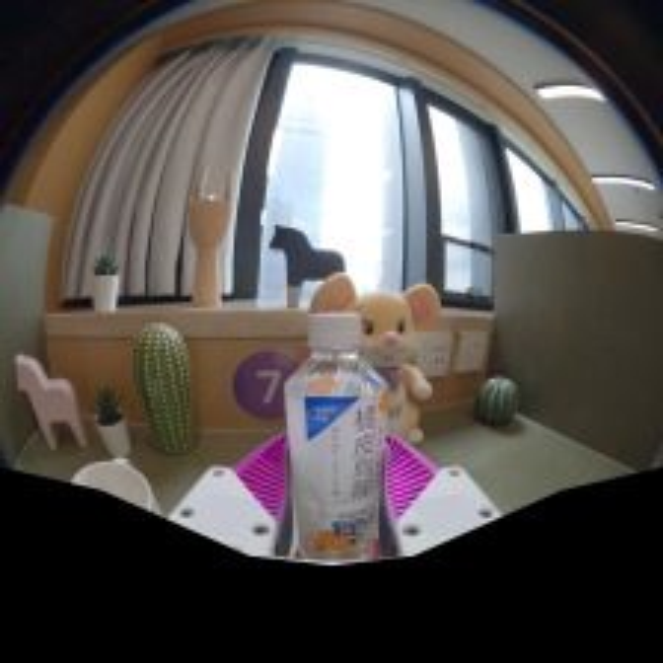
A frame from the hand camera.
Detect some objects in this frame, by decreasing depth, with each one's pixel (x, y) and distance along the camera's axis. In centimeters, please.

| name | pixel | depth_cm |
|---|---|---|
| white power outlet | [472, 350] | 50.8 |
| white power outlet | [433, 347] | 47.1 |
| black horse figurine | [306, 261] | 45.6 |
| wooden hand model | [208, 217] | 40.7 |
| green striped ball | [495, 398] | 40.3 |
| mouse plush toy | [392, 324] | 34.2 |
| green cactus | [161, 359] | 26.5 |
| magenta plastic basket | [261, 472] | 10.0 |

